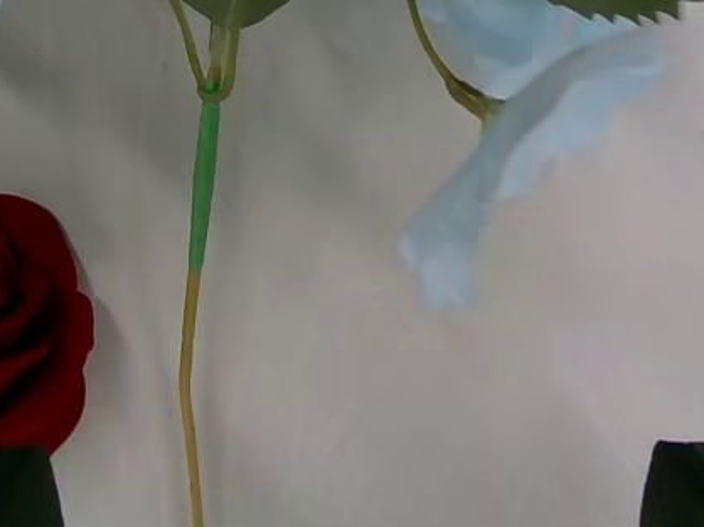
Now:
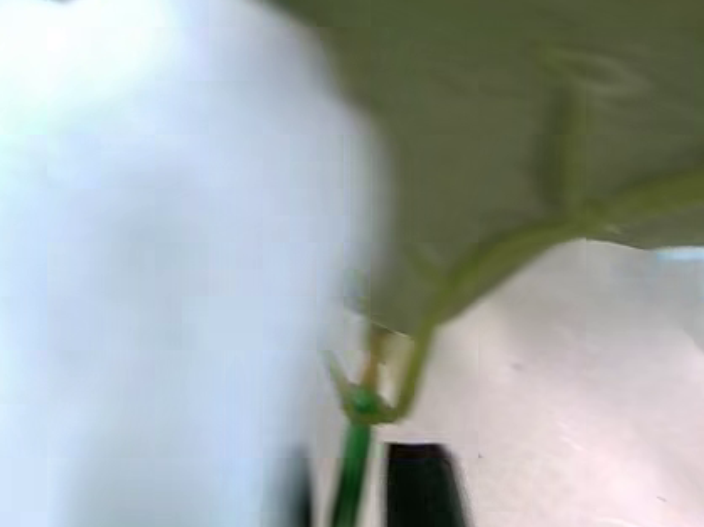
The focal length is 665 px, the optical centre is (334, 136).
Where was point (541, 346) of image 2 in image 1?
[362, 94]
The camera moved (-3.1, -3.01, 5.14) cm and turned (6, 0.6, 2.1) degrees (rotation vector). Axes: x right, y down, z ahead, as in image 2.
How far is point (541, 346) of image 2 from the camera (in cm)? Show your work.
Match in image 1: (362, 94)
Lens distortion: small
Without the rotation = (362, 94) rotated by (-6, -0.6, -2.1) degrees = (355, 163)
Shift in x = 355 − 541 = -186 px
Pixels from centre = 355 − 334 = 21 px
Depth = (focal length × move right − pixels from centre × move ahead) / shift = (665 × (-3.1) − 21 × 5.14) / (-186) = (-2061.5 − 107.94) / (-186) = -2169.44 / (-186) = 11.7 cm
